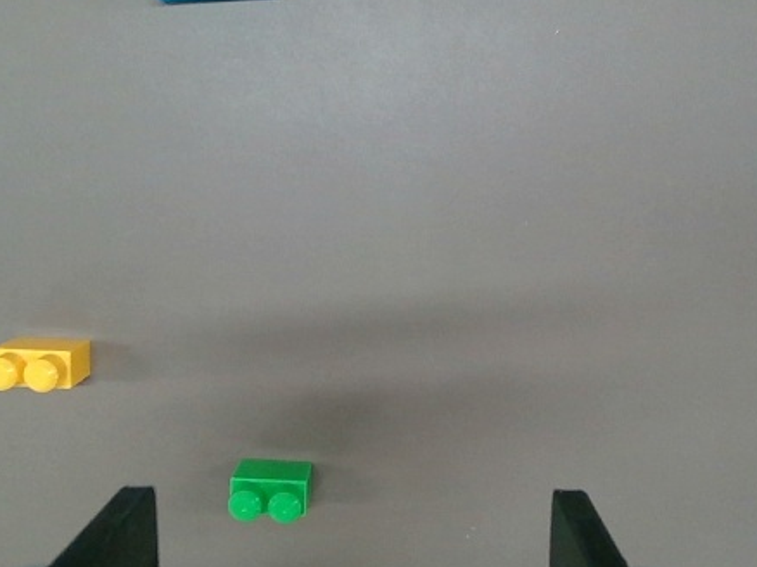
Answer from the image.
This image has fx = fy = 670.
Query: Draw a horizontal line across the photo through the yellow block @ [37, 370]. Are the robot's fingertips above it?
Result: no
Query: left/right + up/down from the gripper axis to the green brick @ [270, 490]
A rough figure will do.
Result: 4 inches left / 6 inches down
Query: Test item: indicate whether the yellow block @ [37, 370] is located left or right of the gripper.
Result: left
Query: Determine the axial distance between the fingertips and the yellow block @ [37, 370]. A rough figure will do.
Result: 14 inches
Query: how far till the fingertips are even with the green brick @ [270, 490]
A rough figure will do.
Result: 14 inches
